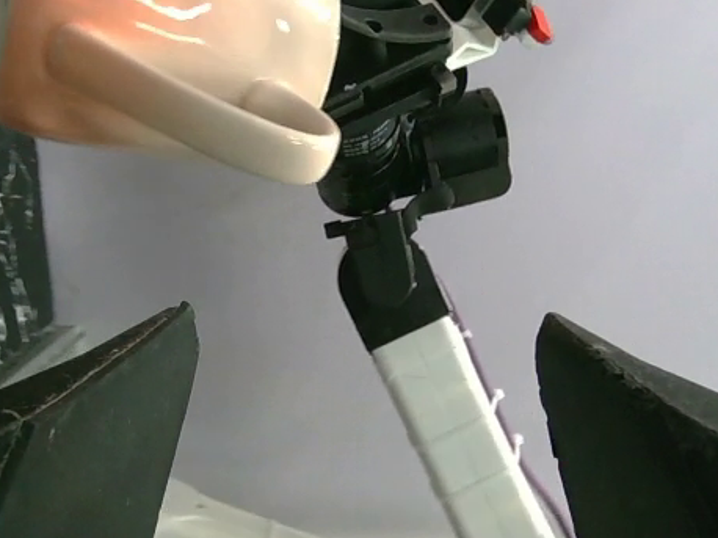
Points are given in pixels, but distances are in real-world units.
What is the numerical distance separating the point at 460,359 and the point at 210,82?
0.839 ft

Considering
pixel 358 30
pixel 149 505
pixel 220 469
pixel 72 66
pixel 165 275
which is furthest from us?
pixel 220 469

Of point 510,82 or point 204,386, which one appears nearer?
point 510,82

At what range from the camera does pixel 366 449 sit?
71.6 centimetres

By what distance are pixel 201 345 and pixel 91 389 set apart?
60.0 centimetres

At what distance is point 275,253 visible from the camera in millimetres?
657

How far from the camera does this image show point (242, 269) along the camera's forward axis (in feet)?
2.16

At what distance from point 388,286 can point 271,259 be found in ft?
1.04

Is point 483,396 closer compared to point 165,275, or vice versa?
point 483,396

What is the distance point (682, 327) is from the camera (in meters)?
0.69

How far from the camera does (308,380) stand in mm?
692

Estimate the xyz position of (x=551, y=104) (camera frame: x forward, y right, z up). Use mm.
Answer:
(611, 194, 166)

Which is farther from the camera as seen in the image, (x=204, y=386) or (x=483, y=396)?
(x=204, y=386)

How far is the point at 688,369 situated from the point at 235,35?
0.70 m

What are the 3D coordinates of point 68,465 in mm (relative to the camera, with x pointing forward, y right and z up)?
(90, -42, -28)

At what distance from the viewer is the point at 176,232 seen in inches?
25.48

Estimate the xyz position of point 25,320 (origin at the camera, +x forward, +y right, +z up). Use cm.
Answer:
(56.4, -30.4, -4.7)

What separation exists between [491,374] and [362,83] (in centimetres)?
48.6

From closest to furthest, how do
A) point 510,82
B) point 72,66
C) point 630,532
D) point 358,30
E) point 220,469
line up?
point 630,532
point 72,66
point 358,30
point 510,82
point 220,469

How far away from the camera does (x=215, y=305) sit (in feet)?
2.19

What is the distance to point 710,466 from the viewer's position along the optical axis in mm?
73

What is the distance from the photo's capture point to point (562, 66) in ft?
1.98

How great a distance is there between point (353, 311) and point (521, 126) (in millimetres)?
342
